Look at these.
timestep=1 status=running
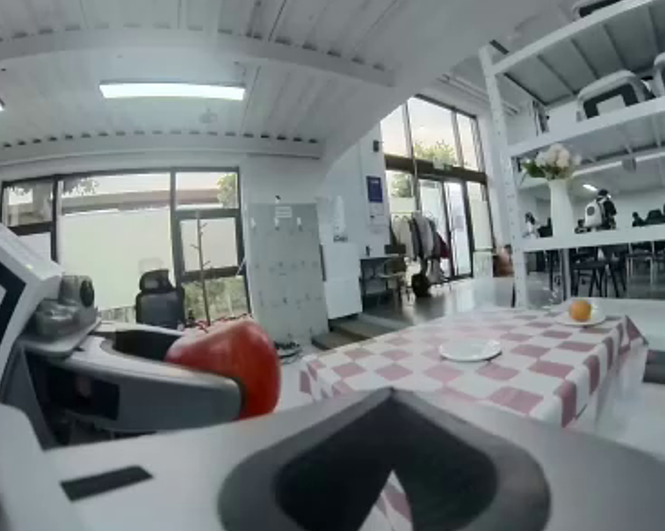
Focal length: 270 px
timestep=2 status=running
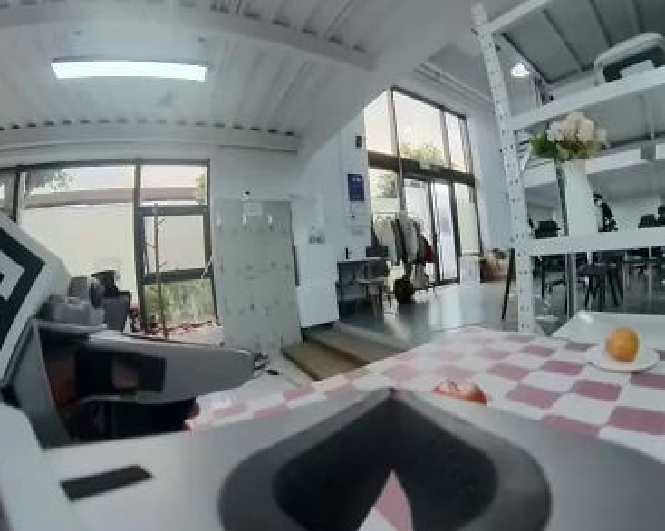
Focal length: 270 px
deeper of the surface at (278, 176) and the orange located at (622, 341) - the surface at (278, 176)
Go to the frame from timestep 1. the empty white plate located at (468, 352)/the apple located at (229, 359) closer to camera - the apple
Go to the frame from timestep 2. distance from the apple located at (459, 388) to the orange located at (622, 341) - 0.37 m
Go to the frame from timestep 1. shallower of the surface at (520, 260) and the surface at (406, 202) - the surface at (520, 260)
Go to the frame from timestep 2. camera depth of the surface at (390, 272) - 4.32 m
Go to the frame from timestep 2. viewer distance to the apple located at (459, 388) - 0.31 m
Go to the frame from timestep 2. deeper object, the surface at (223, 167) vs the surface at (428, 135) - the surface at (428, 135)
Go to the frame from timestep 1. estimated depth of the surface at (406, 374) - 0.56 m
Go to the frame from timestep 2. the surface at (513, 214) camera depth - 0.75 m
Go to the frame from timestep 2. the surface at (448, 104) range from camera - 5.26 m
